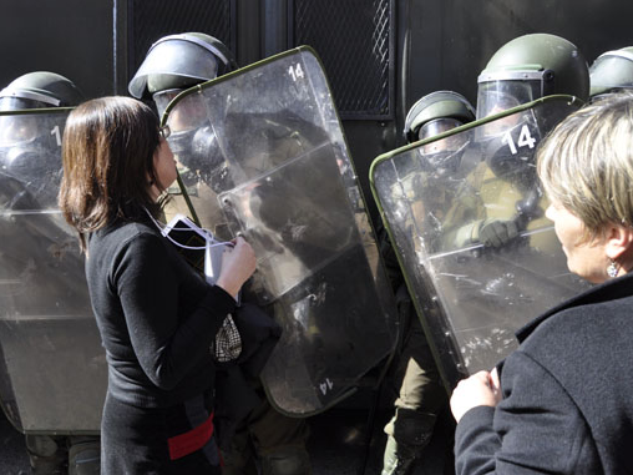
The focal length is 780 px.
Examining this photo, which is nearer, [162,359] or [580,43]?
[162,359]

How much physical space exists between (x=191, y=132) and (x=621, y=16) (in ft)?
7.73

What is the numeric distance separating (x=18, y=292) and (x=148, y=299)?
4.03 ft

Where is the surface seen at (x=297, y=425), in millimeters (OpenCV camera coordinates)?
(-76, 738, 3041)

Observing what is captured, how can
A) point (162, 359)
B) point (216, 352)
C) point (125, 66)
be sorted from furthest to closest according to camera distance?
point (125, 66) > point (216, 352) > point (162, 359)

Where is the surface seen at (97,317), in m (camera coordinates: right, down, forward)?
(-0.54, 0.20, 1.92)

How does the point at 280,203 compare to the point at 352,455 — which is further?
the point at 352,455

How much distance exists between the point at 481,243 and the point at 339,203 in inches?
22.3

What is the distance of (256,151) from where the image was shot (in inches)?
105

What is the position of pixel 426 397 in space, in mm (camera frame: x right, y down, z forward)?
(439, 635, 3099)

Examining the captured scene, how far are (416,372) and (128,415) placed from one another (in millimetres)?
1497

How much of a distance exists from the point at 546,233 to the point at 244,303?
0.95 m

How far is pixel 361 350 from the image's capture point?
285cm

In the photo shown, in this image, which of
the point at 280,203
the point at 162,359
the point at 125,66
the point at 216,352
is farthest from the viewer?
the point at 125,66

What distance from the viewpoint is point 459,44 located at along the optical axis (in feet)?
12.4

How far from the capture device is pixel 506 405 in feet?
3.81

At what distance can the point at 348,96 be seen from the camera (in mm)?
3825

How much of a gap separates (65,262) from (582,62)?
85.3 inches

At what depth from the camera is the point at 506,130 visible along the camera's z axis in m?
2.39

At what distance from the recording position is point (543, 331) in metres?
1.13

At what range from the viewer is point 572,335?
42.9 inches

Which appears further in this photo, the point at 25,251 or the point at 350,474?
the point at 350,474

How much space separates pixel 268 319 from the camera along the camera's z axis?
2324mm
